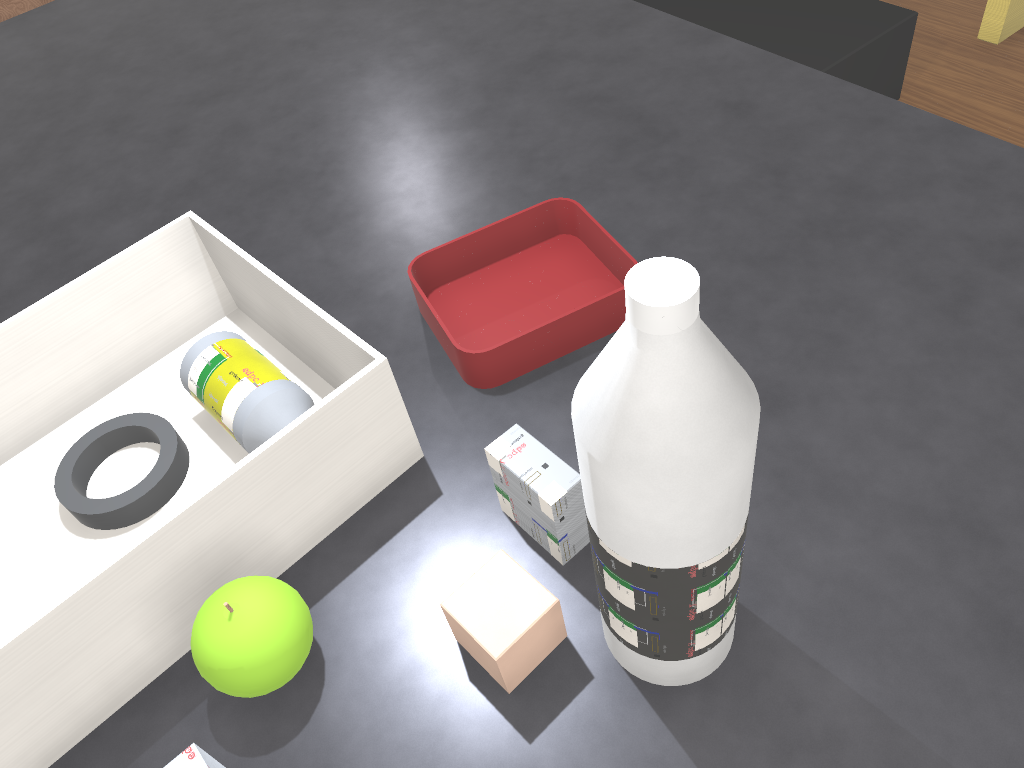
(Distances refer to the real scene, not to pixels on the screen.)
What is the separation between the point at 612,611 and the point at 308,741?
0.737 feet

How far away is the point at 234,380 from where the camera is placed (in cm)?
68.2

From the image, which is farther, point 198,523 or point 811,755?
point 198,523

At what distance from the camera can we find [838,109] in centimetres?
92.8

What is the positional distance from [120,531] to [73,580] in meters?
0.049

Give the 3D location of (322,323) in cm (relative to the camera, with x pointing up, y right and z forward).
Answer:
(4.7, -14.8, 65.1)

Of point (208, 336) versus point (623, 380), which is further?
point (208, 336)

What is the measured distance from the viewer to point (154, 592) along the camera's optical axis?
1.816 feet

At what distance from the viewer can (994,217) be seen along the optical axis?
77.8cm

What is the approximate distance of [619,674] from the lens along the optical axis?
54.7cm

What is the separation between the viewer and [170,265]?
774 mm

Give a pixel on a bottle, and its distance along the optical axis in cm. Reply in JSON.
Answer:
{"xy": [241, 388], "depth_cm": 67.5}

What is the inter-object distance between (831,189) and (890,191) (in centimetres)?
5.5

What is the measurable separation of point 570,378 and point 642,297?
0.395 meters

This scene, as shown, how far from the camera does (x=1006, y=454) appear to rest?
61.2 cm

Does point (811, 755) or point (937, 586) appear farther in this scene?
point (937, 586)

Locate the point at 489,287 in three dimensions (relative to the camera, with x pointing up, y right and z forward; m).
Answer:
(0.094, -0.022, 0.813)

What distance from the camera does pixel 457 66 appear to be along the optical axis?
112.3 cm
